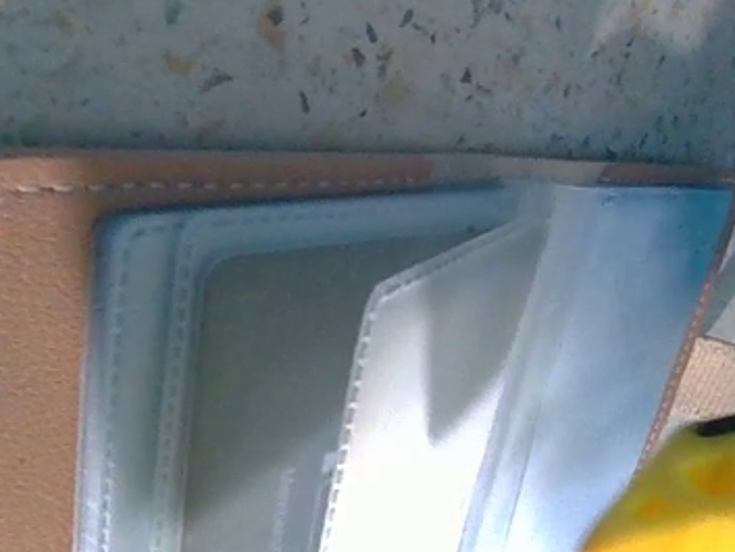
Q: in the picture how much farther away the surface at x=332, y=411 is than the surface at x=61, y=11
(in centimetres) A rough figure will do.
A: Approx. 3 centimetres
